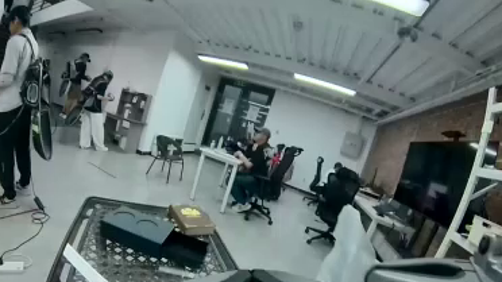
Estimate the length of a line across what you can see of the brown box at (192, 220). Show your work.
True size: about 17.3 cm
Edge pixels: (173, 220), (211, 220)
Apparent size = 211 - 173 = 38 px
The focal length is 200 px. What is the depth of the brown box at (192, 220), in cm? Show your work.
Distance = focal length * true size / apparent size = 200 * 17.3 / 38 = 91.1 cm
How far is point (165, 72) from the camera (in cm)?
395.8
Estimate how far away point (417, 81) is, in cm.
265.2
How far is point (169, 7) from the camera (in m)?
2.64
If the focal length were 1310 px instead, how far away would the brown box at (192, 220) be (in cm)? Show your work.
Distance = focal length * true size / apparent size = 1310 * 17.3 / 38 = 596.4 cm
